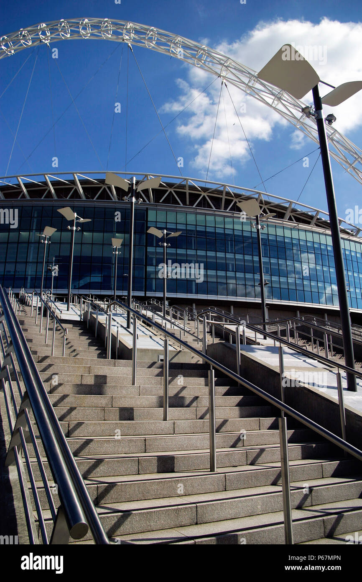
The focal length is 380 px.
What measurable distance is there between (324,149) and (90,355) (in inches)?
289

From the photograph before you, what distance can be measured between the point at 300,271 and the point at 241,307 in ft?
30.9

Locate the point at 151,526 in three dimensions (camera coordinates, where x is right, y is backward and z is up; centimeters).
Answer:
(-25, -329, -201)

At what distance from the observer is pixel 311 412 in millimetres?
6555

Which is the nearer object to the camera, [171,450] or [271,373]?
[171,450]

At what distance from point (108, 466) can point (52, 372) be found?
8.11 feet

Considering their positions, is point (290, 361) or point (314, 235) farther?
point (314, 235)

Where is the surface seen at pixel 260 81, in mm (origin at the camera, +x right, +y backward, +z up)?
(5958, -28766, 15684)

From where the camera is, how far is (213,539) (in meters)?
3.14

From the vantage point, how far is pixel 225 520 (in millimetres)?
3600

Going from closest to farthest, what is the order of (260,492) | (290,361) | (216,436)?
(260,492) < (216,436) < (290,361)

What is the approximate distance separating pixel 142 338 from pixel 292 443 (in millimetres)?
7375

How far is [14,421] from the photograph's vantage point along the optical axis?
409 cm

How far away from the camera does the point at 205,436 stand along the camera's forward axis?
4980mm

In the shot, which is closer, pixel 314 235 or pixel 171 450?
pixel 171 450

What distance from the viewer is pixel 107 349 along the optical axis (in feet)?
30.0

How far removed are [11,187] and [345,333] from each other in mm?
49450

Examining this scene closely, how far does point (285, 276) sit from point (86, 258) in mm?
23958

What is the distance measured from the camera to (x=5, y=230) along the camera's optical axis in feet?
150

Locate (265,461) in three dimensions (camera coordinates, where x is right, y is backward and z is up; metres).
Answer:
(1.08, -4.93, -2.18)

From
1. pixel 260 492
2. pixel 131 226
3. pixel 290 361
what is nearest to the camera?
pixel 260 492

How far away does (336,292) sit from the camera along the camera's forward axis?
4853 centimetres

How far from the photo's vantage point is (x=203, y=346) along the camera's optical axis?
8805 millimetres
